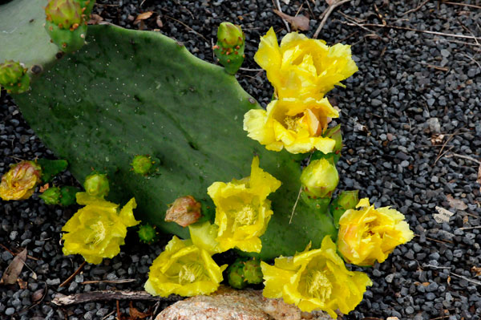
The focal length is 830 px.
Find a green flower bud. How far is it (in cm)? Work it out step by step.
Location: (230, 46)
Edges: (228, 22), (232, 74)
Size in the image = sqrt((232 - 228)^2 + (74 - 22)^2) = 52 px
Actual size: about 3.7 cm
Distance from the camera = focal length * actual size / size in the image = 830 * 3.7 / 52 = 59.1 cm
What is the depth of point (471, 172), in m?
0.808
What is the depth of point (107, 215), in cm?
67.8
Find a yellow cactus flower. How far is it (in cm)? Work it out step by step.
Location: (303, 64)
Edges: (254, 58), (355, 71)
Size in the image = sqrt((355 - 254)^2 + (71 - 58)^2) = 102 px
Actual size: about 7.1 cm
Distance from the camera = focal length * actual size / size in the image = 830 * 7.1 / 102 = 57.8 cm
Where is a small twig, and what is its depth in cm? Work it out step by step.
Location: (107, 297)
Edges: (52, 300), (180, 298)
Size in the image = sqrt((180 - 52)^2 + (300 - 298)^2) = 128 px
Actual size: about 10.9 cm
Distance from the camera = focal length * actual size / size in the image = 830 * 10.9 / 128 = 70.7 cm
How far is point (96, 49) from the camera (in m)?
0.639
